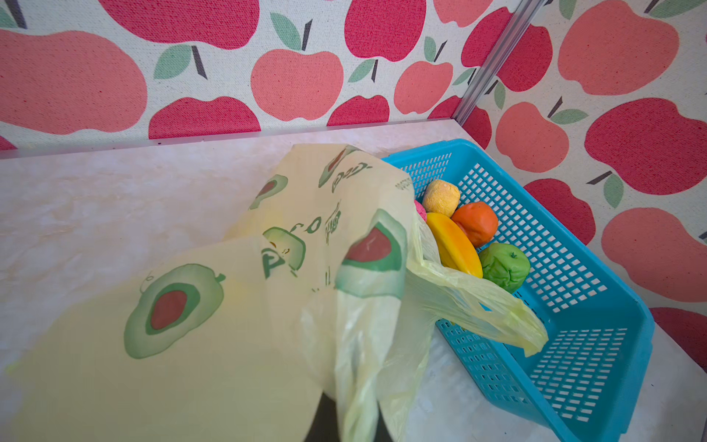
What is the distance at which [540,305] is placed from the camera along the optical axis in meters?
0.409

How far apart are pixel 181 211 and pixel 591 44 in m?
0.826

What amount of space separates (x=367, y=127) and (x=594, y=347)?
54.3cm

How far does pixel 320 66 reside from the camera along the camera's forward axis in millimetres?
477

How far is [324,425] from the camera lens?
62 mm

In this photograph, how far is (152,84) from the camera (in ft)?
1.224

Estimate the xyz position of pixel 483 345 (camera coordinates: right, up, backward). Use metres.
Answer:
(0.145, -0.130, -0.266)

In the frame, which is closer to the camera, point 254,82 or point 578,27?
point 254,82

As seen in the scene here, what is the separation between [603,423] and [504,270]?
0.563 ft

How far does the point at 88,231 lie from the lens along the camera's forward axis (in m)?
0.296

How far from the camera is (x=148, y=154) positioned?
1.248 ft

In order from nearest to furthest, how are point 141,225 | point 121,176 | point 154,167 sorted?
point 141,225 < point 121,176 < point 154,167

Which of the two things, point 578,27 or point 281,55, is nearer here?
point 281,55

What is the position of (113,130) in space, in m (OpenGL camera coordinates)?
(-0.372, 0.126, -0.390)

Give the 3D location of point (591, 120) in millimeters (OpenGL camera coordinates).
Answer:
(529, 195, -538)

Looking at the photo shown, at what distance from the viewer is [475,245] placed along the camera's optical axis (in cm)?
42.0

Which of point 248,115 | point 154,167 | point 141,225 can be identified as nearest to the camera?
point 141,225

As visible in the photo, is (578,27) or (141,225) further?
(578,27)

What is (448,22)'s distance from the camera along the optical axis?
540 mm

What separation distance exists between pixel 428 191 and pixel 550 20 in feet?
1.655

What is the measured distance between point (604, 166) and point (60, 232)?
0.933 m

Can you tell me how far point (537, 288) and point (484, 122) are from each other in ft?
1.659

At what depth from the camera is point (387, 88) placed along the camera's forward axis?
0.592m
